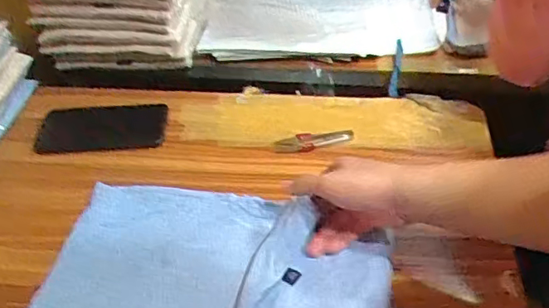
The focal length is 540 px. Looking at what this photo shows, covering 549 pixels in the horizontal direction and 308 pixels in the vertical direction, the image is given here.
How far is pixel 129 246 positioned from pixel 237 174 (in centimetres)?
15.5

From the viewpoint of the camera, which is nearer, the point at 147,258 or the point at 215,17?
the point at 147,258

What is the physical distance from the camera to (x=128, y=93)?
2.547 feet

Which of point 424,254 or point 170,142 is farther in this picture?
point 170,142

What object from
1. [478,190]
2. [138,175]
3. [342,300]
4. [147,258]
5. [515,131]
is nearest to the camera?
[478,190]

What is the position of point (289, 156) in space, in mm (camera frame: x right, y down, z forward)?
(20, 3, 683)

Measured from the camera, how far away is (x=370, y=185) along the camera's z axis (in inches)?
19.97

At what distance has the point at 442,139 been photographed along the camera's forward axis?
68.8cm

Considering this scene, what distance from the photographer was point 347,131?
0.694 m

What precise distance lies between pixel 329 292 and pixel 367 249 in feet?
0.217

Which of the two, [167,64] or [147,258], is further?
[167,64]

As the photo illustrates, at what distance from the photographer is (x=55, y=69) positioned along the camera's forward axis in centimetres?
81.8

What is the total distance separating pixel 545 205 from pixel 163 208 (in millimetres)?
400

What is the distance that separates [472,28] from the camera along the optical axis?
0.811m

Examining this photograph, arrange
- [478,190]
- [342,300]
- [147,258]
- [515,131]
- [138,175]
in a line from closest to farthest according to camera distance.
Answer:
[478,190] < [342,300] < [147,258] < [138,175] < [515,131]

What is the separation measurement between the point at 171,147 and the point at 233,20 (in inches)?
8.97

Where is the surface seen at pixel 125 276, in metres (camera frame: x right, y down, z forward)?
(-0.159, 0.130, 0.572)

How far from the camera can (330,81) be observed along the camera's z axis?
819 mm

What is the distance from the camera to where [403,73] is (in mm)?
772

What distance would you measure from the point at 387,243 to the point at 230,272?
0.170 meters

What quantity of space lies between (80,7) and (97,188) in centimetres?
26.5

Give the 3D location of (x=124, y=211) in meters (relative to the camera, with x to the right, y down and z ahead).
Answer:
(-0.174, 0.067, 0.625)

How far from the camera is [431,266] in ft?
1.842
